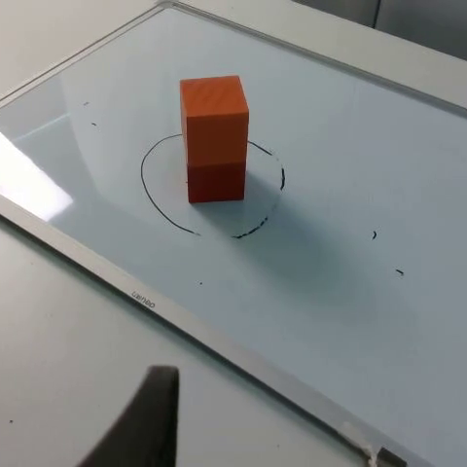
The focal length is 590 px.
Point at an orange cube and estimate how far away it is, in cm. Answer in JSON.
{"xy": [215, 111], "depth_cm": 45.5}
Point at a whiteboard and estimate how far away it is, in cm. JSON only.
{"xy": [364, 276], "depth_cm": 47.9}
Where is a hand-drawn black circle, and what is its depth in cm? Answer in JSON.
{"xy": [267, 153], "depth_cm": 57.7}
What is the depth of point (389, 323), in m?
0.450
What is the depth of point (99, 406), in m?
0.410
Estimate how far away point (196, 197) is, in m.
0.525
